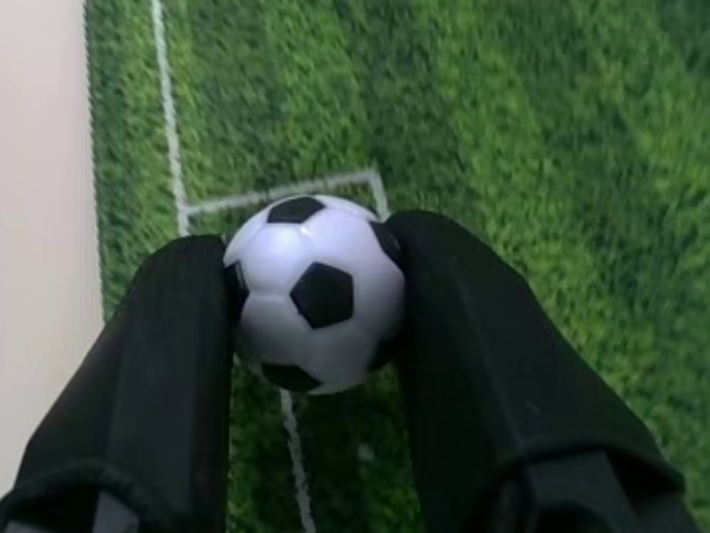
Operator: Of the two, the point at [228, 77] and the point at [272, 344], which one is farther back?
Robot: point at [228, 77]
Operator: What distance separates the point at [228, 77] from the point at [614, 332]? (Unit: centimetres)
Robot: 7.0
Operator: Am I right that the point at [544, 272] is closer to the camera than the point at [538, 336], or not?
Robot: No.
